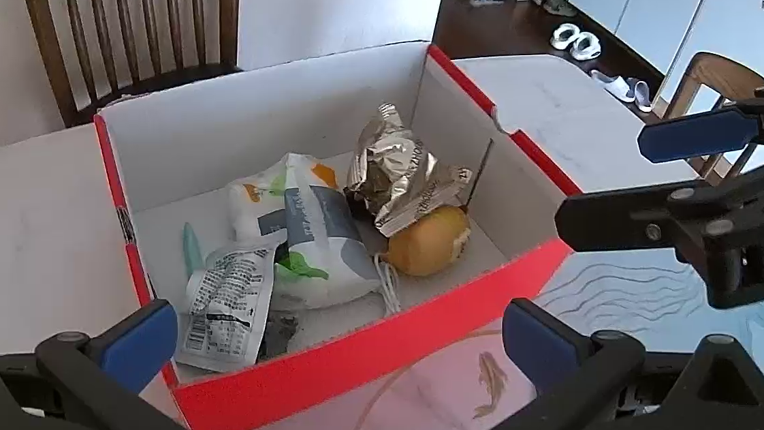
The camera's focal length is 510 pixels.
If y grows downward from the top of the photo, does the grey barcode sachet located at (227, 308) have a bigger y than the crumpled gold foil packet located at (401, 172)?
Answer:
yes
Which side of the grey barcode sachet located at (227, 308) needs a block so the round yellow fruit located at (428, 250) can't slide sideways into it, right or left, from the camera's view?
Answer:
right
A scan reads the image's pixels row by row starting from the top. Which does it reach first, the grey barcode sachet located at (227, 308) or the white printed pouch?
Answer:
the white printed pouch
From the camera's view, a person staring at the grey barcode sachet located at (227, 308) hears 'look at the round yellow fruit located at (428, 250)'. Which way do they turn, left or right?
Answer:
right
